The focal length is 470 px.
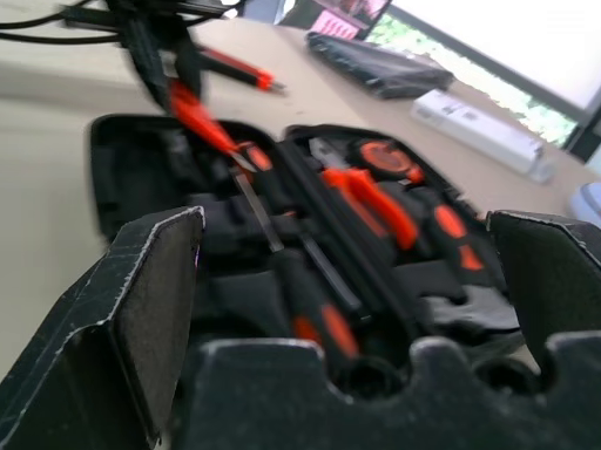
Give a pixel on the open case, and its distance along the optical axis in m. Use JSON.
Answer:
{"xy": [123, 164], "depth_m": 0.308}

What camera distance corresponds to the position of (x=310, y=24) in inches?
42.38

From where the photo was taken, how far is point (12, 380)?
56 millimetres

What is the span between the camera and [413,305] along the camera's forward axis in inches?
10.43

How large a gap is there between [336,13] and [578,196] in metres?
0.73

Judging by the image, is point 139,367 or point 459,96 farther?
point 459,96

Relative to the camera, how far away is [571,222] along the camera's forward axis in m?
0.08

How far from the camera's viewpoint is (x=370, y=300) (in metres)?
0.27

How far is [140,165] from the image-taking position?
1.032ft

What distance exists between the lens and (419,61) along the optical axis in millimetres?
748

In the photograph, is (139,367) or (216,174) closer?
(139,367)

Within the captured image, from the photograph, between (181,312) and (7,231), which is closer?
(181,312)

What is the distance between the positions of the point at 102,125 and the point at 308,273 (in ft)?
0.55

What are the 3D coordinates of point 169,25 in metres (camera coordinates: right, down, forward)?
(-0.091, -0.140, 0.321)

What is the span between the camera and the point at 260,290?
0.25 meters

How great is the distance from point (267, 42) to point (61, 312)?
0.70m

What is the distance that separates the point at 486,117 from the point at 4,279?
0.59m

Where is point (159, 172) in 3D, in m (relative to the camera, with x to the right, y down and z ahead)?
(-0.096, -0.036, 0.315)
